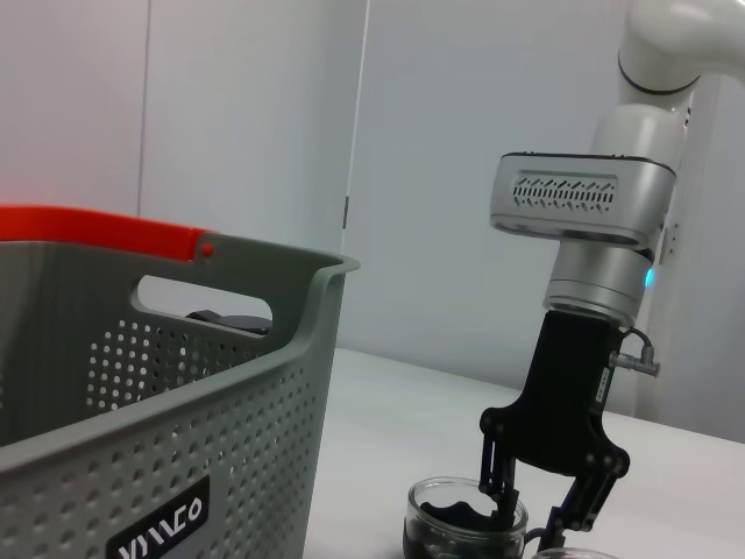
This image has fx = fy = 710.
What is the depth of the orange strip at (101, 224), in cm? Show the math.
True size ≈ 2.5 cm
Edges: (99, 246), (103, 211)
Apparent size = √((103 - 99)² + (246 - 211)²) = 35 px
Depth = focal length · true size / apparent size = 710 · 2.5 / 35 = 50.7 cm
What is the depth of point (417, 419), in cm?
72.8
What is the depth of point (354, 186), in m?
0.940
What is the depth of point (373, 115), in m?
0.918
